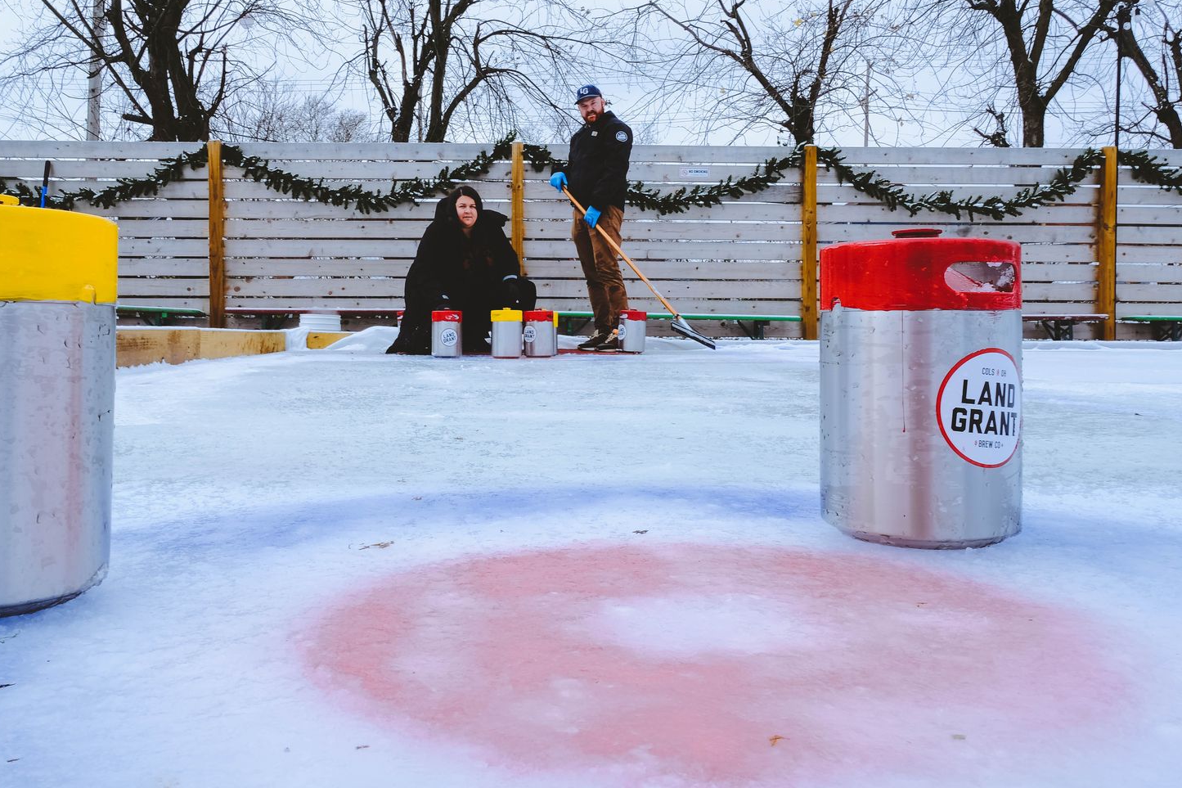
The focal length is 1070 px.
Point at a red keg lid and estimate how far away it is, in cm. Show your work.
Position in the image: (922, 274)
Opposite edges: (820, 276), (1019, 272)
Apparent size = sqrt((1019 - 820)^2 + (276 - 272)^2) = 199 px
True size ≈ 24.9 cm
Depth = focal length * true size / apparent size = 1070 * 24.9 / 199 = 133.9 cm
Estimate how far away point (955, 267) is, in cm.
136.9
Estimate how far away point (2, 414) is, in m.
1.032
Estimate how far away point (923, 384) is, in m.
1.308
